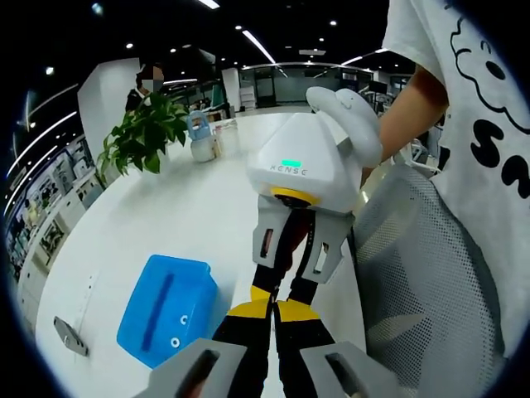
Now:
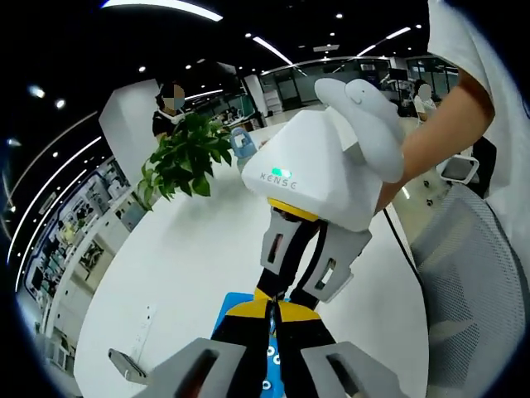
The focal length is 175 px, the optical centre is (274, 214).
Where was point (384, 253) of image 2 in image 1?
hidden
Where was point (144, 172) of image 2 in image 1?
[105, 146]
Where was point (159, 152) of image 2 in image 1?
[121, 126]
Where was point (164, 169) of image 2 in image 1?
[122, 143]
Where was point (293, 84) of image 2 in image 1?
[271, 83]
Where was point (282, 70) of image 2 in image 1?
[264, 67]
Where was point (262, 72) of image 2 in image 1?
[243, 67]
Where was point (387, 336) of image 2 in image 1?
hidden
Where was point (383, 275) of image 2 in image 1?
hidden
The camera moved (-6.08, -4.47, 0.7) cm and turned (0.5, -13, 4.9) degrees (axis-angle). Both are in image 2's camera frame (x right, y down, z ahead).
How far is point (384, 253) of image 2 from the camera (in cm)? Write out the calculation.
Match in image 1: hidden, so can't triangulate
Estimated depth ~ 28.0 cm
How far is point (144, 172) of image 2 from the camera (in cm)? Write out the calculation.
Match in image 1: (105, 146)
Lens distortion: too large to triangulate
Estimated depth ~ 48.4 cm
